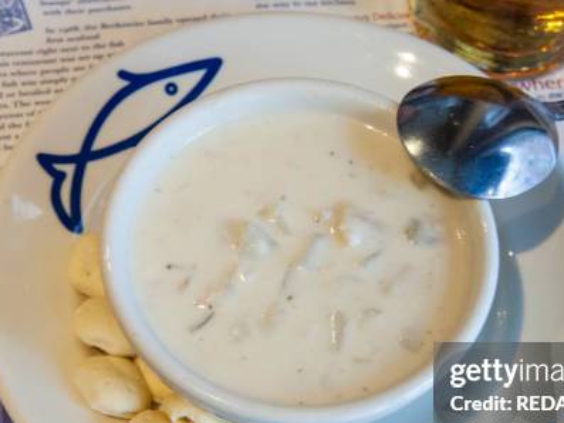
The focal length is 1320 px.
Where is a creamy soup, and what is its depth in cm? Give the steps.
Position in the image: (301, 259)
Endpoints: (134, 239), (466, 281)
Apparent size = sqrt((466 - 134)**2 + (281 - 239)**2) = 335 px
True size ~ 9.4 cm
Distance = focal length * true size / apparent size = 1320 * 9.4 / 335 = 37.0 cm
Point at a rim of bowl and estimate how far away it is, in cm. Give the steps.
Position in the image: (129, 300)
Endpoints: (169, 118), (374, 419)
Apparent size = sqrt((374 - 169)**2 + (419 - 118)**2) = 364 px
True size ~ 10.1 cm
Distance = focal length * true size / apparent size = 1320 * 10.1 / 364 = 36.6 cm
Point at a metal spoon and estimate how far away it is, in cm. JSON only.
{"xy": [523, 125], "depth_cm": 40.5}
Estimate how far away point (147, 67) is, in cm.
41.7
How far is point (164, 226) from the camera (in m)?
0.374
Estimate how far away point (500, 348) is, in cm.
39.3
